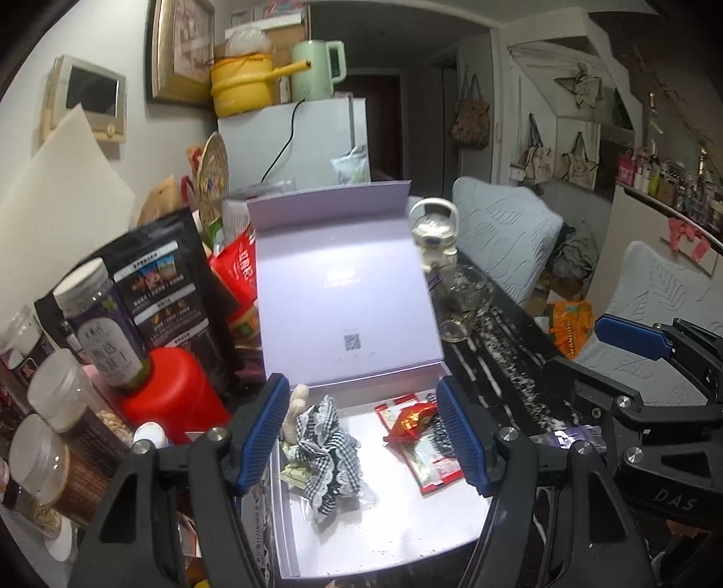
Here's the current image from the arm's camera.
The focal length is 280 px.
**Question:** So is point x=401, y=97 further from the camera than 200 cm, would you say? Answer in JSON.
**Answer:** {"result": true}

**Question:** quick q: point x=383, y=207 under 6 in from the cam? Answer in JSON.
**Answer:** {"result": false}

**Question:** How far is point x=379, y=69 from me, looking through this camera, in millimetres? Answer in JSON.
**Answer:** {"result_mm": 2686}

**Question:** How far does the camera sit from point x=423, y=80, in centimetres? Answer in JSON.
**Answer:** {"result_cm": 249.5}

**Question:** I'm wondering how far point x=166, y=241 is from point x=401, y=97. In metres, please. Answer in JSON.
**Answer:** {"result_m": 3.912}

